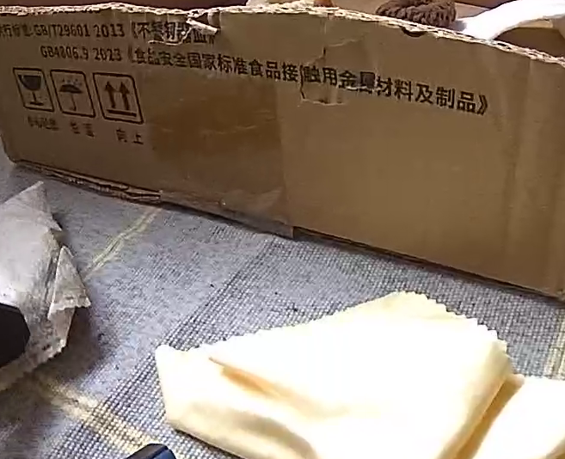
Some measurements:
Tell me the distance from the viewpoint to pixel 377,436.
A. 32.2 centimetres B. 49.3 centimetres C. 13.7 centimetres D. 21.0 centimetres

C

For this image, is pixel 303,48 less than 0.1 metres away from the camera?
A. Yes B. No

B

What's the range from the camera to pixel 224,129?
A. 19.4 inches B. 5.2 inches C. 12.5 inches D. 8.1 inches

D

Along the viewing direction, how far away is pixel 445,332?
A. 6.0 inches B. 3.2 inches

A

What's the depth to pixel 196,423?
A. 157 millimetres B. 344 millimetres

A

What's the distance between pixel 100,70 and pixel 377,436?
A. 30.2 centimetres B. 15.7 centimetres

B

